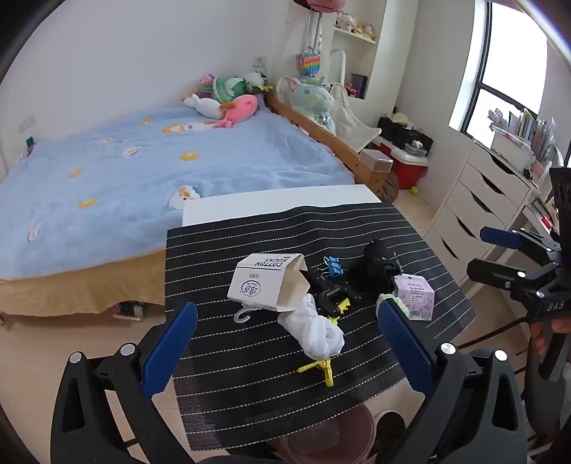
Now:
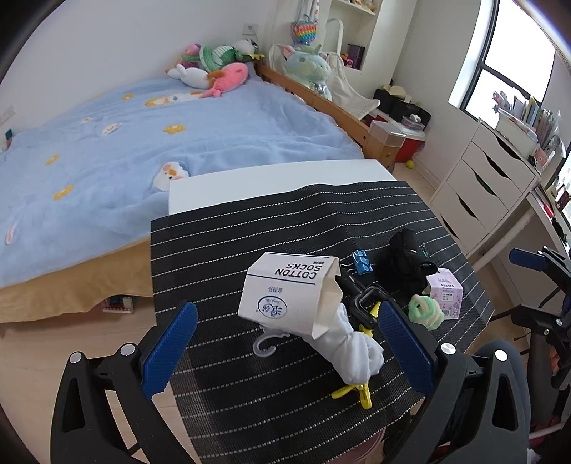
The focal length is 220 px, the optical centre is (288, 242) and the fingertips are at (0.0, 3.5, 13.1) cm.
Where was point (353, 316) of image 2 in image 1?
[321, 306]
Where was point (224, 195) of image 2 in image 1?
[228, 213]
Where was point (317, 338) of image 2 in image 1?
[284, 315]
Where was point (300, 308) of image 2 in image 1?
[269, 287]
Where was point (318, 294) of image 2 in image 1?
[282, 277]
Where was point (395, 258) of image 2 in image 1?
[365, 265]
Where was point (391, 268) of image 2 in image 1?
[359, 272]
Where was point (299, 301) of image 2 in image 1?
[269, 282]
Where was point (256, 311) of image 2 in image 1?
[240, 292]
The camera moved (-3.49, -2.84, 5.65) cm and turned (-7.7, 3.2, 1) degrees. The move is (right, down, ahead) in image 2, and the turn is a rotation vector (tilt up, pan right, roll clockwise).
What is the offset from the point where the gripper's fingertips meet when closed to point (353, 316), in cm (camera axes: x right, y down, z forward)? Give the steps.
Match in image 1: (321, 306)
Lens distortion: too large to triangulate
Depth by eye ≈ 18.3 cm
Right of the camera ≈ 5.8 cm
Down from the camera ≈ 6.6 cm
From the fingertips = (right, down, depth) - fingertips = (5.8, 6.6, 18.3) - (0.0, 3.5, 13.1) = (5.8, 3.1, 5.2) cm
Would closing now pinch that exact spot? no
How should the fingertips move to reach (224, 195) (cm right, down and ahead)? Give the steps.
Match in image 1: (228, 213)
Lens distortion: small
With the camera's turn undone = (228, 213) rotated by (7.7, -3.2, -1) degrees = (212, 183)
Shift in x = 212 - 224 = -12 px
Pixels from centre = 212 - 288 = -76 px
Depth = (focal length · move right - pixels from centre · move ahead) / shift = (220 · (-3.49) - (-76) · 5.65) / (-12) = (-767.8 - (-429.4)) / (-12) = -338.4 / (-12) = 28.2 cm
Right of the camera ≈ -8.6 cm
Down from the camera ≈ -6.2 cm
From the fingertips = (right, down, depth) - fingertips = (-8.6, -6.2, 28.2) - (0.0, 3.5, 13.1) = (-8.6, -9.7, 15.1) cm
Would closing now pinch that exact spot? no
